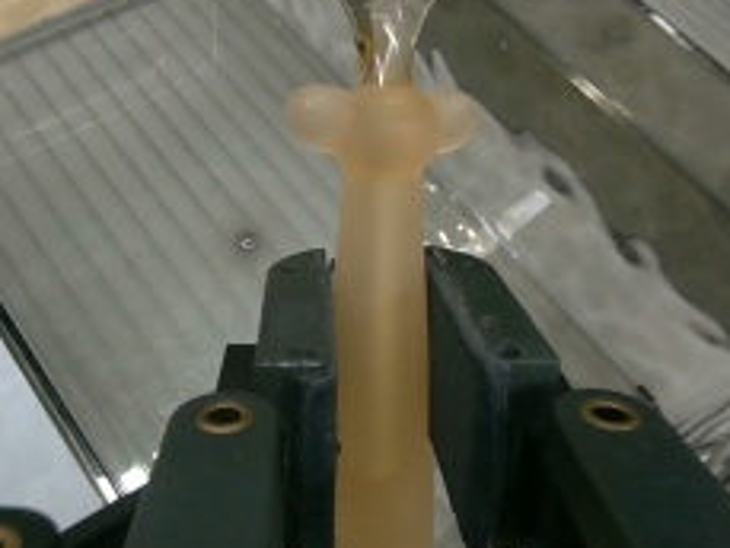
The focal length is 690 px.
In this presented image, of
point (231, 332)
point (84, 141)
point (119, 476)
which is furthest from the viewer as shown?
point (84, 141)

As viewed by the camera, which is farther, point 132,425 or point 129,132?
point 129,132

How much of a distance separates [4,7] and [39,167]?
68mm

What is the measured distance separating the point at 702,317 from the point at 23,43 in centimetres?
25.0

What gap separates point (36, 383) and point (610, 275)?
0.575 feet

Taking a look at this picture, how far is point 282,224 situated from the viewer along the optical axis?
0.24 m

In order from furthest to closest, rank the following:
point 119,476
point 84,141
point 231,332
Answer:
point 84,141
point 231,332
point 119,476

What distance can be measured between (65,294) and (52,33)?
0.11 m

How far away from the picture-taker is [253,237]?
0.23 m

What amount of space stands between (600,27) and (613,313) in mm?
90

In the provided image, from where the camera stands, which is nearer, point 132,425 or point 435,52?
point 132,425

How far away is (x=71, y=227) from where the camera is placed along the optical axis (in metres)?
0.22

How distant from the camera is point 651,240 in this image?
0.20 m

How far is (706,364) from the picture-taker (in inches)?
8.03

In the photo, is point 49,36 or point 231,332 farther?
point 49,36

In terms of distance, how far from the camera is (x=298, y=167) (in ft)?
0.81

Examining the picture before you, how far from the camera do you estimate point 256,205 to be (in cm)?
23.8

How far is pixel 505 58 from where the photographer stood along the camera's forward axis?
20.1 centimetres

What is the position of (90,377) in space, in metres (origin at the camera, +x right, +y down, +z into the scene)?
(-0.081, 0.031, 0.200)

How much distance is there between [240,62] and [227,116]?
1.11 inches

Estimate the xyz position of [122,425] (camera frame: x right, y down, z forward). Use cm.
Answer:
(-7.0, 4.4, 19.6)

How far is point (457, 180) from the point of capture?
250mm

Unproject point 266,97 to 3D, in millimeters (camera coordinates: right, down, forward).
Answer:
(-38, -68, 262)
